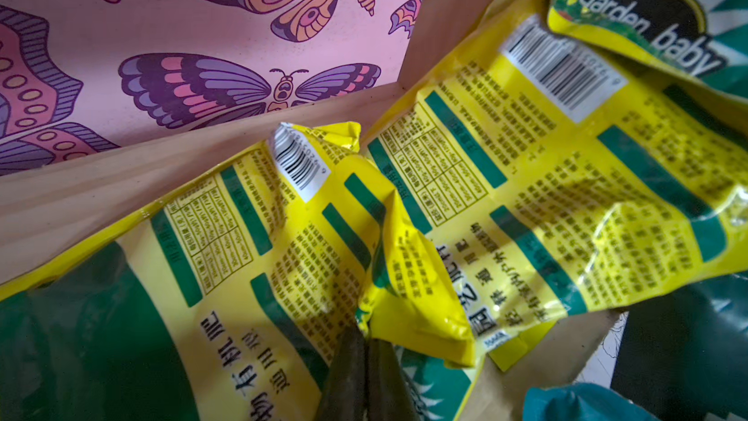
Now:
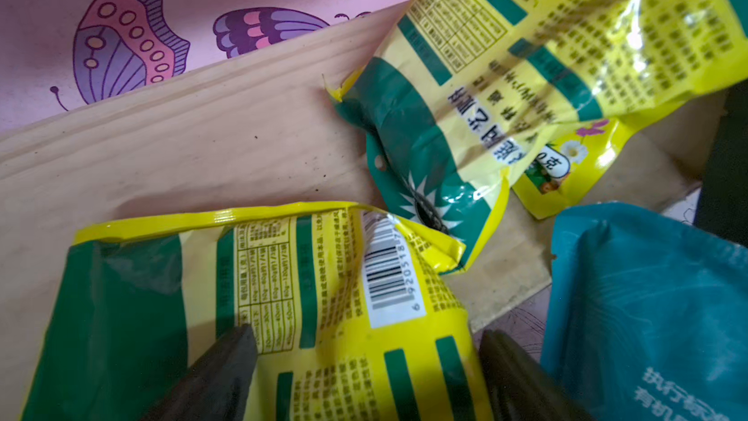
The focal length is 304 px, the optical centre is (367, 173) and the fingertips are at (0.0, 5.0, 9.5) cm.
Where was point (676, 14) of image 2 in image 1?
[652, 234]
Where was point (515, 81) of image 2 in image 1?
[504, 263]
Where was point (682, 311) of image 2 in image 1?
out of view
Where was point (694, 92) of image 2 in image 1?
[658, 295]
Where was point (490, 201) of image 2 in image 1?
[472, 376]
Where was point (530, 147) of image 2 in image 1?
[517, 336]
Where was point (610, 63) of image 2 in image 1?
[595, 267]
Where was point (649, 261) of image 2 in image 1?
out of view
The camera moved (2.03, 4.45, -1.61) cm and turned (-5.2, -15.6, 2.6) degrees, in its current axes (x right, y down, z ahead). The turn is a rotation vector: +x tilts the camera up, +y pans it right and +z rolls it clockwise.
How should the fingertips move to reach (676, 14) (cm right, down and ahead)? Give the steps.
Match in image 1: (652, 234)
Lens distortion: small
Corrected for the turn = (652, 234) rotated by (5.2, 15.6, -2.6) degrees = (864, 204)
Disparity in y = 204 − 14 = 190 px
Pixels from centre = 204 − 173 = 31 px
Depth = (focal length × move down − pixels from centre × move ahead) ÷ disparity = (304 × 4.45 − 31 × (-1.61)) ÷ 190 = (1352.8 − (-49.91)) ÷ 190 = 1402.71 ÷ 190 = 7.4 cm
Right of the camera ≈ 7.6 cm
Down from the camera ≈ -3.6 cm
From the fingertips = (right, down, depth) − fingertips = (7.6, -3.6, 7.4) − (0.0, 5.0, 9.5) = (7.6, -8.6, -2.1) cm
Between the fingers? no
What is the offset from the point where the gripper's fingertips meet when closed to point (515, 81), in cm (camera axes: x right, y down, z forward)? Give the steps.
Match in image 1: (504, 263)
Lens distortion: small
Corrected for the turn = (504, 263) rotated by (5.2, 15.6, -2.6) degrees = (620, 238)
Disparity in y = 238 − 81 = 157 px
Pixels from centre = 238 − 173 = 65 px
Depth = (focal length × move down − pixels from centre × move ahead) ÷ disparity = (304 × 4.45 − 65 × (-1.61)) ÷ 157 = (1352.8 − (-104.65)) ÷ 157 = 1457.45 ÷ 157 = 9.3 cm
Right of the camera ≈ 4.5 cm
Down from the camera ≈ -2.6 cm
From the fingertips = (right, down, depth) − fingertips = (4.5, -2.6, 9.3) − (0.0, 5.0, 9.5) = (4.5, -7.6, -0.2) cm
Between the fingers? no
